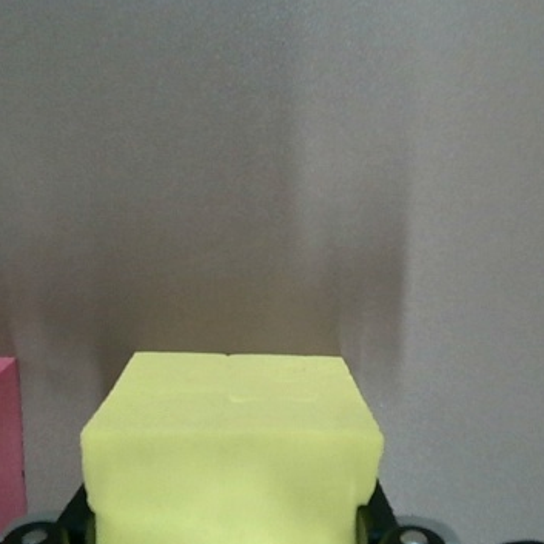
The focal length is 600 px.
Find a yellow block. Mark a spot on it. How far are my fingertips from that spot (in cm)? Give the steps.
Where the fingertips would meet: at (235, 503), depth ≈ 16.4 cm
Yellow block: at (231, 464), depth ≈ 12.0 cm
Forward = object depth − fingertip depth = 12.0 − 16.4 = -4.4 cm
Right of the fingertips ≈ 0.2 cm
Down from the fingertips ≈ -2.5 cm
Total distance = √(forward² + right² + down²) = √((-4.4)² + 0.2² + (-2.5)²) = 5.1 cm
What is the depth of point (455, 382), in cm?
18.3
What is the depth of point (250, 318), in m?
0.177
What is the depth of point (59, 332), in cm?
17.5
